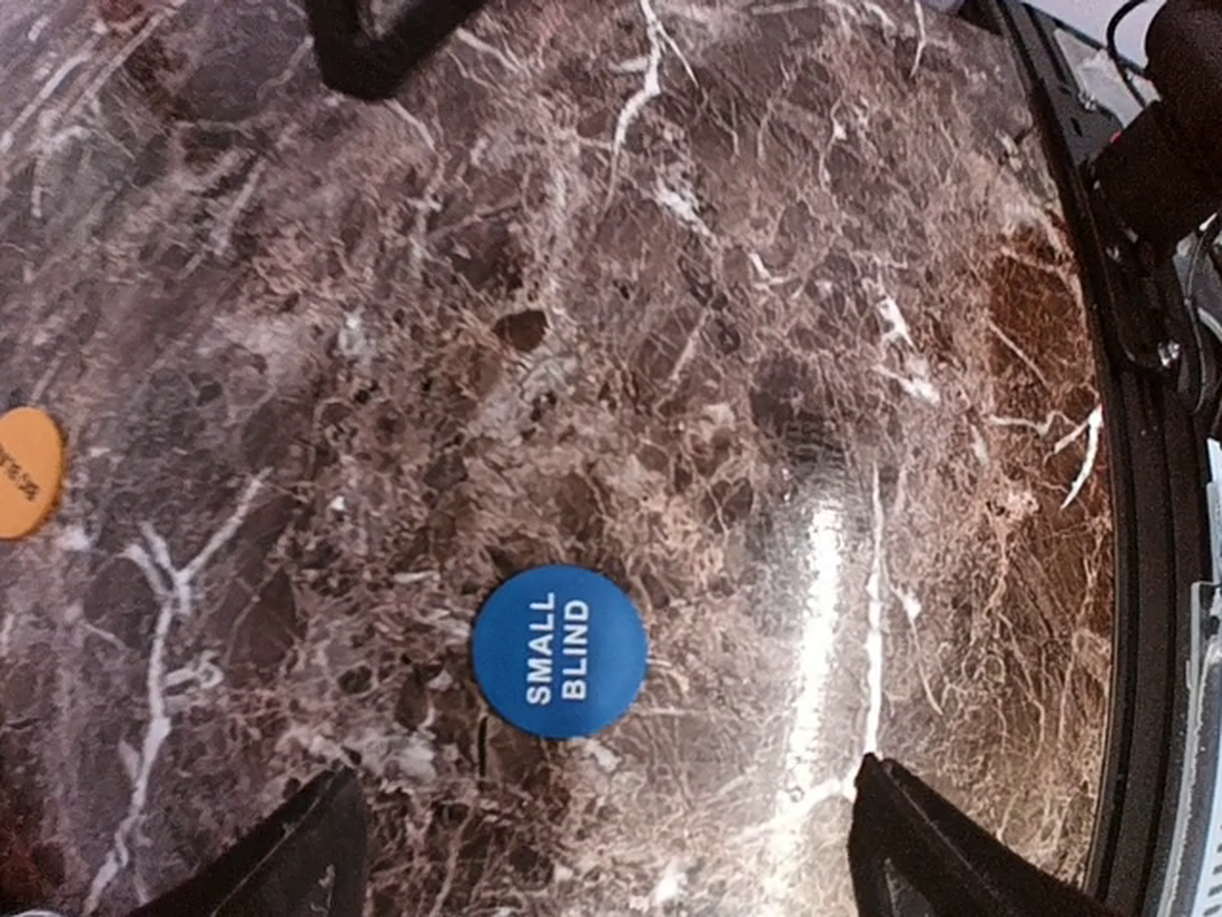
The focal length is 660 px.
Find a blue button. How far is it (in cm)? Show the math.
Location: (562, 644)
Endpoints: (474, 652), (646, 652)
Span in pixels = 646 - 474 = 172 px
True span: about 4.8 cm
Depth = focal length * true span / span in pixels = 660 * 4.8 / 172 = 18.4 cm
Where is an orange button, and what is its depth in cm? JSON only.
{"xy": [31, 440], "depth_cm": 17.6}
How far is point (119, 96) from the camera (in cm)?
22.9
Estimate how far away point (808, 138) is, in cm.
24.6
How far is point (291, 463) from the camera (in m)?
0.187
